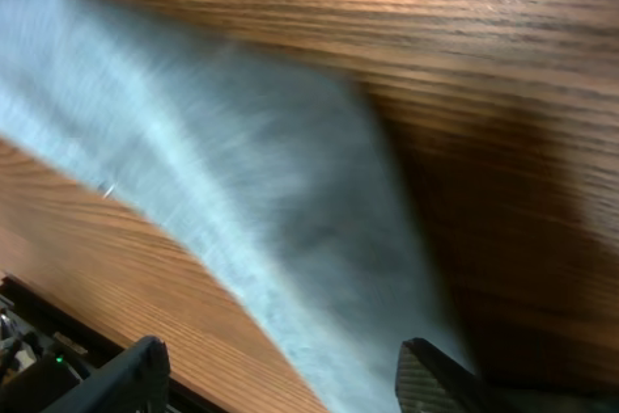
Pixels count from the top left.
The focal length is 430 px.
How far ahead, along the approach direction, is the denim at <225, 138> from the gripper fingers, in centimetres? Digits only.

11.1

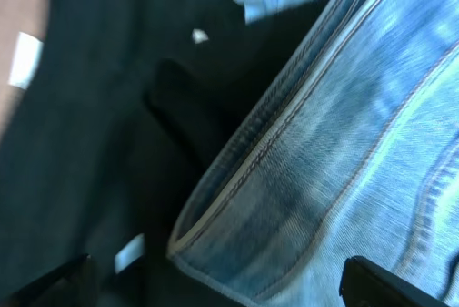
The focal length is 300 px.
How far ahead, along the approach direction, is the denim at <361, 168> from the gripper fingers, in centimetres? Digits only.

4.4

